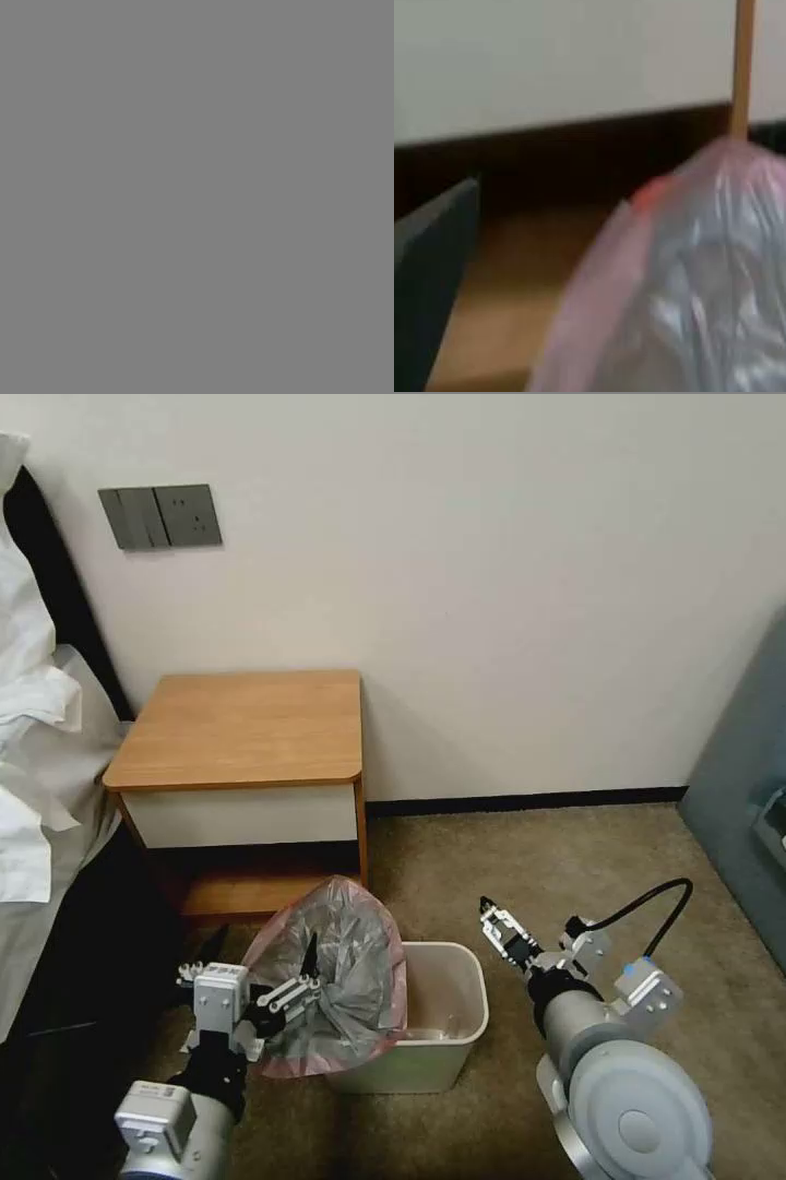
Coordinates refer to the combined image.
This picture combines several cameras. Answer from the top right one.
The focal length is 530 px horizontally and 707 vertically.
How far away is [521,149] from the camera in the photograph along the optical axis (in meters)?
0.74

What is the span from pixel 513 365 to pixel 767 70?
491 millimetres

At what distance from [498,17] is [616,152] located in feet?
1.24

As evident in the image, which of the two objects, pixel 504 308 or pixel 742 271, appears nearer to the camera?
pixel 742 271

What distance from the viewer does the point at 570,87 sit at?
0.39 m

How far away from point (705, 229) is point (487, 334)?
13.71 inches

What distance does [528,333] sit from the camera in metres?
0.56

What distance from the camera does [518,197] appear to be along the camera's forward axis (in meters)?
0.69

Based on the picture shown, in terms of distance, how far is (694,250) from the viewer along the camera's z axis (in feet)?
0.86

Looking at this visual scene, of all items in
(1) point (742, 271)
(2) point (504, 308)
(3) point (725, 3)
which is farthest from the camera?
(2) point (504, 308)

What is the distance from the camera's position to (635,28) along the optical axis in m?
0.37

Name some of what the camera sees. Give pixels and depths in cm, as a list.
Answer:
- garbage bag (765, 357): 23.9 cm

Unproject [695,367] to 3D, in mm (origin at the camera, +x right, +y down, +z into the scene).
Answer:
(48, 58, 235)

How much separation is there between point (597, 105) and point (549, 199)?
0.29 meters

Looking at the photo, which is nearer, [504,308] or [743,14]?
[743,14]

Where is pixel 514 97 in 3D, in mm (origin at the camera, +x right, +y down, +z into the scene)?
(-54, -55, 394)

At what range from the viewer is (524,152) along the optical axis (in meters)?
0.74

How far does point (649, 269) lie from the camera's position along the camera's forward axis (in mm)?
250
